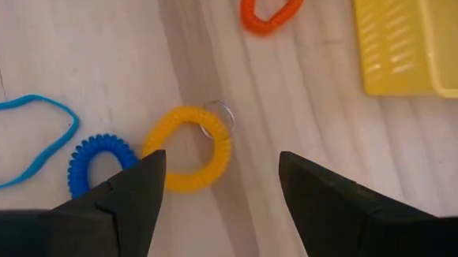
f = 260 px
The move that takes the tool tip to the yellow bin near (406, 1), in its own frame, is four inches to the right, three inches up and two inches forward.
